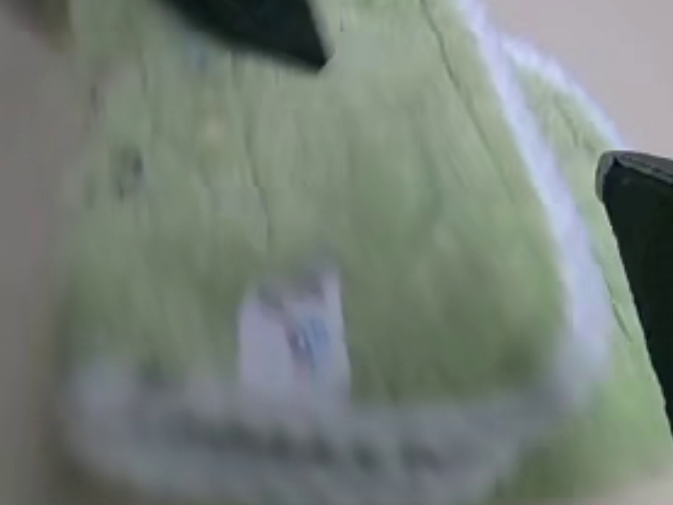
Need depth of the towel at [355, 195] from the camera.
Roughly 19.4 cm.

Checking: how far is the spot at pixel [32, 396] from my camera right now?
Roughly 16.9 cm.

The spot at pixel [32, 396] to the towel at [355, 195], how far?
Roughly 7.3 cm.

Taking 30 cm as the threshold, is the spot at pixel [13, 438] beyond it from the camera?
No.

